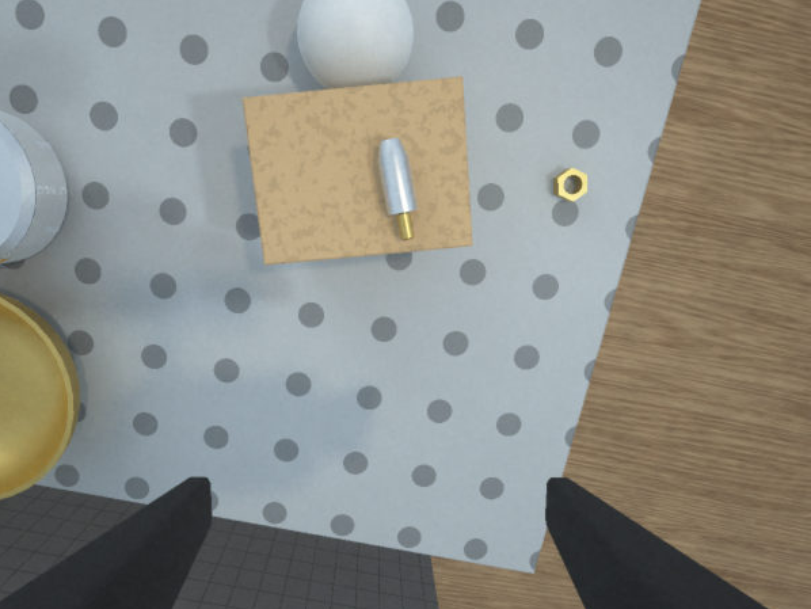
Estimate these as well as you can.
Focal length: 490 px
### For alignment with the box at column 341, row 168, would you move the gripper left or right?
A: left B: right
A

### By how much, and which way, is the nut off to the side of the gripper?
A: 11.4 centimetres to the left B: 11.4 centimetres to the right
B

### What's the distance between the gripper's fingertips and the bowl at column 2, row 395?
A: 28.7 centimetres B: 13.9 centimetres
A

